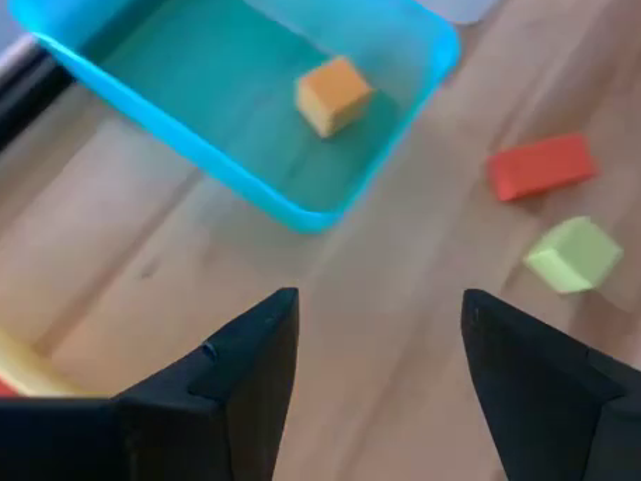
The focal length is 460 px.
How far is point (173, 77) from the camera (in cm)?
27.5
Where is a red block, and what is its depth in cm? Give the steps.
Location: (540, 166)
Edge pixels: (488, 181), (589, 154)
Size in pixels = √((589 − 488)² + (181 − 154)²) = 105 px
True size ≈ 6.5 cm
Depth = focal length × true size / size in pixels = 460 × 6.5 / 105 = 28.5 cm
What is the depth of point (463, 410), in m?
0.243
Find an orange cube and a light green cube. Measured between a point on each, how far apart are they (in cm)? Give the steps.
Orange cube: pixel (333, 96), depth ≈ 25.5 cm
Light green cube: pixel (574, 251), depth ≈ 24.5 cm
Gap in the image plane ≈ 15.7 cm
Depth gap = 25.5 − 24.5 = 1.0 cm
Distance = √(gap in the image plane² + depth gap²) = √(15.7² + 1.0²) = 15.7 cm
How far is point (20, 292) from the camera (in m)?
0.232
